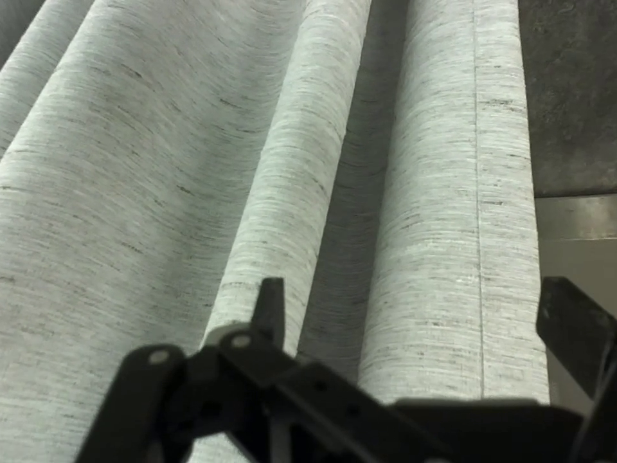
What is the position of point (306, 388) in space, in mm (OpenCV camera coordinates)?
(0, 30, 91)

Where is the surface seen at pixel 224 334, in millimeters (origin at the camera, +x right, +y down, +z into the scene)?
(-21, 26, 119)

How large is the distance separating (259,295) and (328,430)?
0.214 ft

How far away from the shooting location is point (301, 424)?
8.9 cm

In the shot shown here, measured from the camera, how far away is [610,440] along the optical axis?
7.4 centimetres

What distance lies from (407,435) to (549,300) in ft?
0.318

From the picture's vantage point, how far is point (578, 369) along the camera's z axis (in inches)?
5.24

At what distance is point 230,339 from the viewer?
11.6 cm

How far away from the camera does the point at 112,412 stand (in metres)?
0.092

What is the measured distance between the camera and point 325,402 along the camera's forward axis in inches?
3.45

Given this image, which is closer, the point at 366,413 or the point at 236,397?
the point at 366,413

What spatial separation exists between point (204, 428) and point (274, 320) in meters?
0.032

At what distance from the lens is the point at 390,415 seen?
0.273 ft

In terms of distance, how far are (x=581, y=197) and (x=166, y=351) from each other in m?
2.165

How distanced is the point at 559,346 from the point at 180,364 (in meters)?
0.112

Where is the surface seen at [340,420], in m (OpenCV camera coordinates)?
(0.006, 0.033, 0.083)

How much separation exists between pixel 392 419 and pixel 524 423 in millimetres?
28

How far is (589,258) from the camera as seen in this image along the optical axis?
1884 millimetres

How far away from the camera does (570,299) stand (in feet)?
0.453
